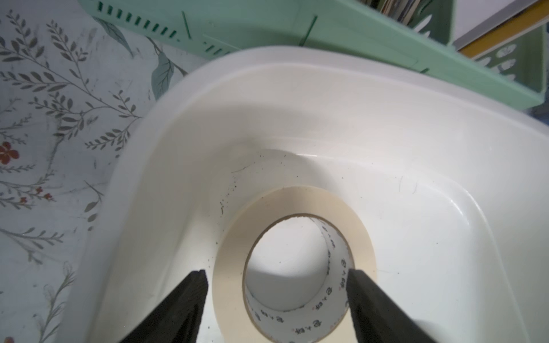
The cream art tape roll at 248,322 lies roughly 50mm from the fingertips.
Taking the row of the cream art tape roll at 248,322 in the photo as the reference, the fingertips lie above it.
